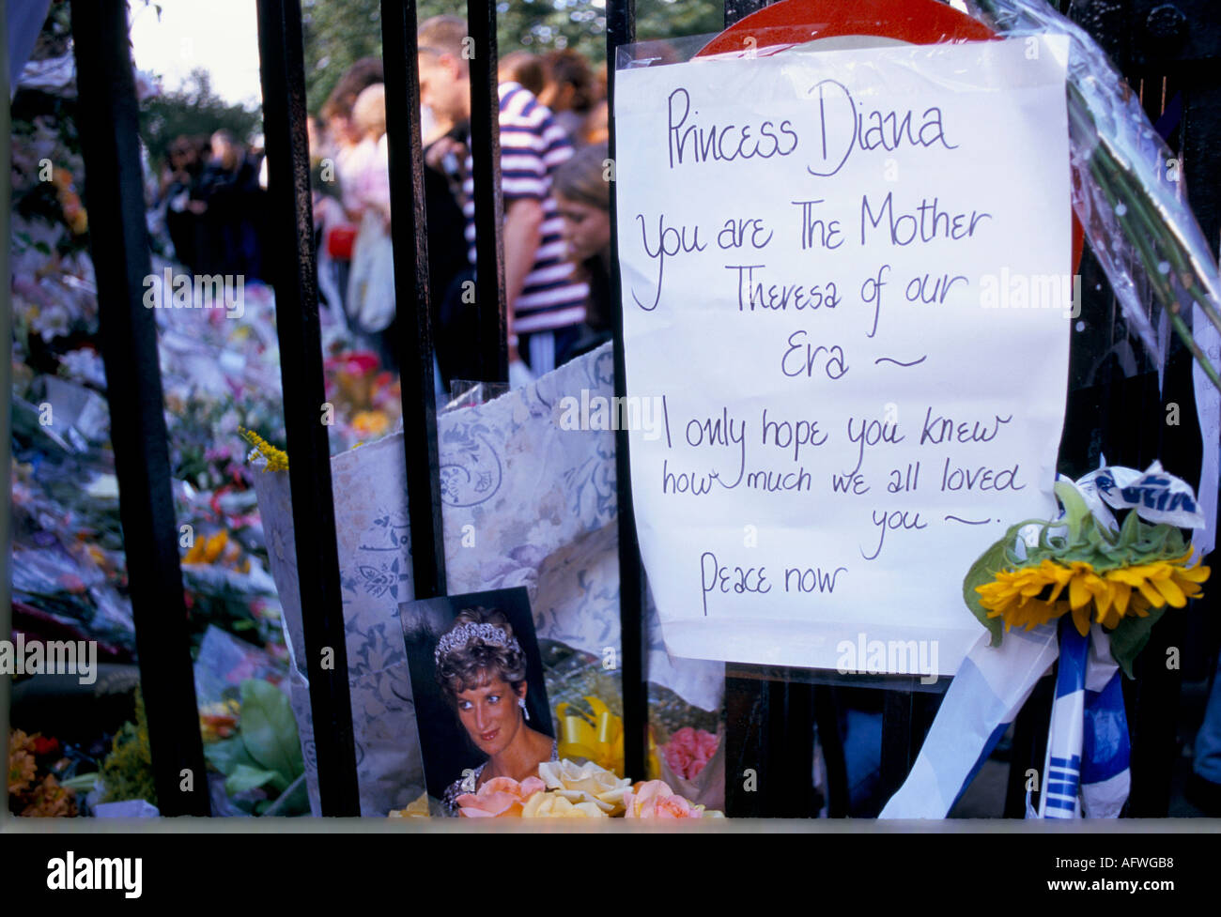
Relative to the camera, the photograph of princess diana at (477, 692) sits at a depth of 91.9 cm.
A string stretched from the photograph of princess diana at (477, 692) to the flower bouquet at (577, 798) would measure 9.7 cm.
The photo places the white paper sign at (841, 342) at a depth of 84.5 cm.
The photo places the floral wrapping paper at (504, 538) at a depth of 94.2 cm.
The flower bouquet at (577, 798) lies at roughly 89.5 cm from the camera.
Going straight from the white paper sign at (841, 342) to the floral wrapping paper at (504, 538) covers 26.8 cm.
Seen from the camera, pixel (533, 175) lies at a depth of 91.7 cm.
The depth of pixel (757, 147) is 84.4 cm.
